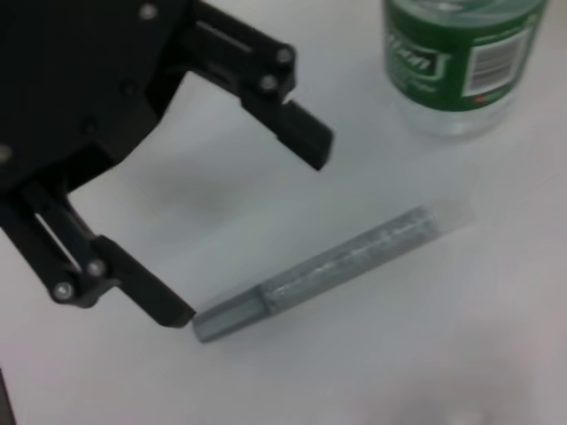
To push the bottle at (461, 62) off the farther of the photo's left and right edges, which side of it do I poke, left or right?
Answer:
right
Suppose a light puff of air blows the glue slightly toward the camera's right. Do the glue and the bottle at (461, 62) end up further apart or closer together?
Answer:
closer together
